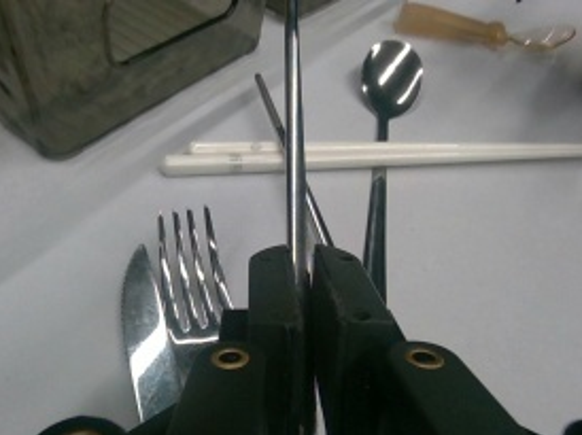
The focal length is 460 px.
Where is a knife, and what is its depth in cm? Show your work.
Location: (151, 355)
Endpoints: (123, 336), (165, 327)
Apparent span = sqrt((165 - 123)^2 + (336 - 327)^2) = 43 px
Actual span: about 1.4 cm
Distance from the camera = focal length * actual span / apparent span = 460 * 1.4 / 43 = 15.0 cm
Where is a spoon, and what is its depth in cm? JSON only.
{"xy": [391, 66], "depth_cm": 25.5}
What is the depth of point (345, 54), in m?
0.288
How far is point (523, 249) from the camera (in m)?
0.214
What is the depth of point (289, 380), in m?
0.077
